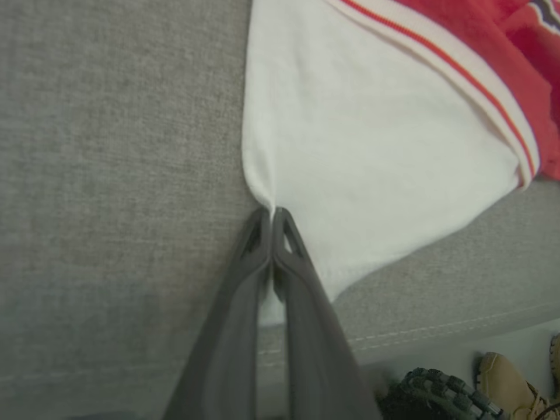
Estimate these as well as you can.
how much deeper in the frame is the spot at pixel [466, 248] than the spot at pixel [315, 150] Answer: 0.039 m.
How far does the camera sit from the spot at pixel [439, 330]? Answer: 0.142 m.
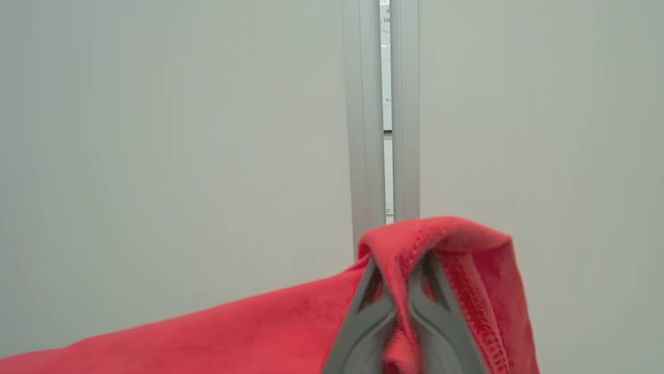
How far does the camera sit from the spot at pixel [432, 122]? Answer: 0.421 m.
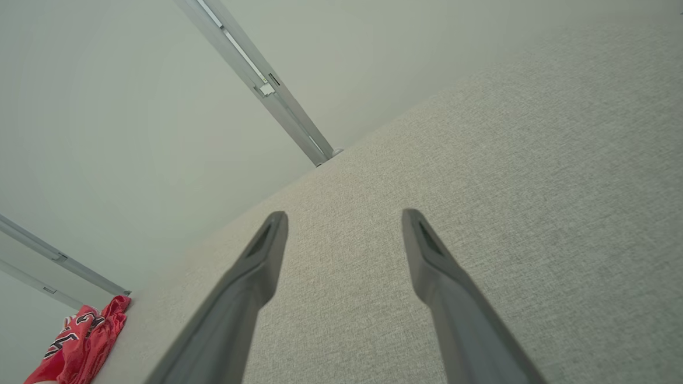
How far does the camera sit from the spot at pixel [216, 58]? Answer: 0.679 m.
